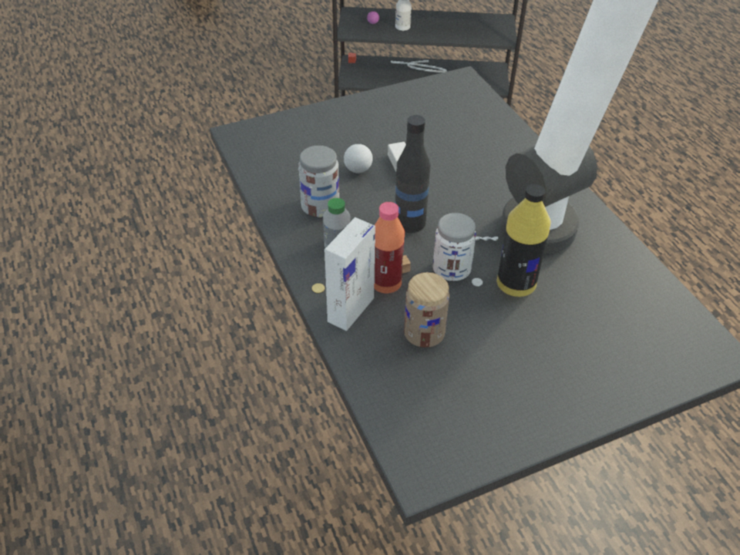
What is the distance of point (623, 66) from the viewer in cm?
116.4

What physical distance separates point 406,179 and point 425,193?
0.052 meters

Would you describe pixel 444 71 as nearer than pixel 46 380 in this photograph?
No

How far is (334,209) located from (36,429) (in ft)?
4.247

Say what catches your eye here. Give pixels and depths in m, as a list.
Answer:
- jar (454,247): 1.334 m

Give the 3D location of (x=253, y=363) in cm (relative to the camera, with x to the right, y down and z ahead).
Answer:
(-34.5, 25.4, 235.6)

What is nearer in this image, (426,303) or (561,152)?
(426,303)

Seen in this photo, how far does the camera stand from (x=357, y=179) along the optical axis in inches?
62.64

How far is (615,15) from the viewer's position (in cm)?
108.7

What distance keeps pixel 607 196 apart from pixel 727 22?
1527mm

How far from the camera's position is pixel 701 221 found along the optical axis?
280.9 centimetres

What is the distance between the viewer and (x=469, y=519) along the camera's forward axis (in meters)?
2.019

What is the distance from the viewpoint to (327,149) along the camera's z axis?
1.461 m

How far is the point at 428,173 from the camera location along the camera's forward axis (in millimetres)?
1402

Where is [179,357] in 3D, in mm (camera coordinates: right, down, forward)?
(-565, 237, 2369)

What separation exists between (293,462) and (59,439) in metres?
0.643

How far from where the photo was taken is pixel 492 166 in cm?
162.4

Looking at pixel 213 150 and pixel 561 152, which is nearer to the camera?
pixel 561 152
